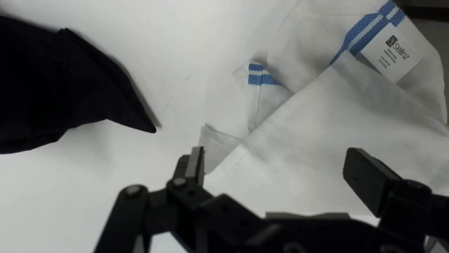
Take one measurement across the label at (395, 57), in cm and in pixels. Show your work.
Physical span ≈ 5.0 cm
Edge pixels: (375, 36), (408, 71)
Apparent span = √((408 - 375)² + (71 - 36)²) = 48 px
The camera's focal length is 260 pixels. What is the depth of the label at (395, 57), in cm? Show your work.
Distance = focal length × physical span / apparent span = 260 × 5.0 / 48 = 27.1 cm
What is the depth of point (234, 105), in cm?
33.6
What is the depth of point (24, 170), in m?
0.46
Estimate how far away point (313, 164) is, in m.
0.25
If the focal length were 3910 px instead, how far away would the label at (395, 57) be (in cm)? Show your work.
Distance = focal length × physical span / apparent span = 3910 × 5.0 / 48 = 407.3 cm
